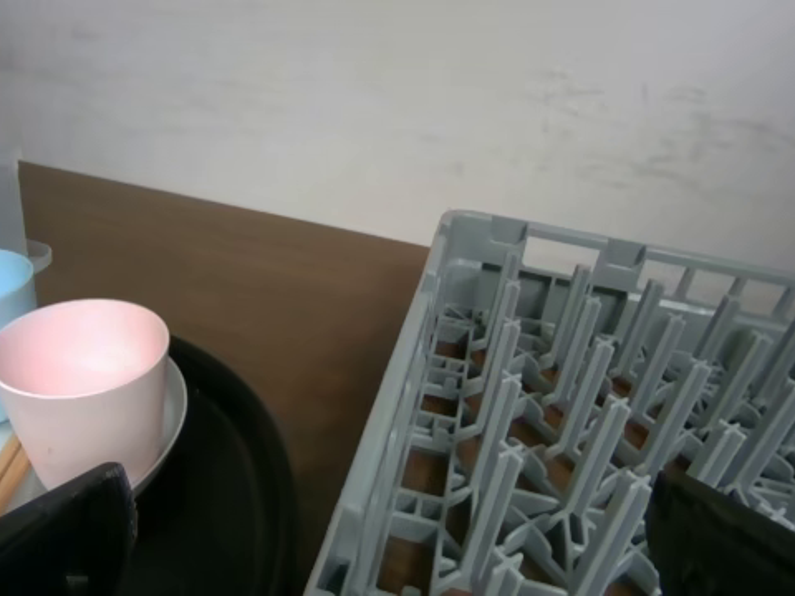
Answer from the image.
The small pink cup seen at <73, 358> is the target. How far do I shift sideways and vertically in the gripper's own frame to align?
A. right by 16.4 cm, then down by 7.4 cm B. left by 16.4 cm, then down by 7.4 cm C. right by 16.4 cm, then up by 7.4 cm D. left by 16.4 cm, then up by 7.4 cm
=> B
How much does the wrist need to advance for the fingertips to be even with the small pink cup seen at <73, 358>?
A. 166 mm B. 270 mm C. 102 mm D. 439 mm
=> A
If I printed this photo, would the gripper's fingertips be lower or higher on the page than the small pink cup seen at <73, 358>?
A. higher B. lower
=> B
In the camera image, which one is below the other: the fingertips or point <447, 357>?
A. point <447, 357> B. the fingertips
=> B
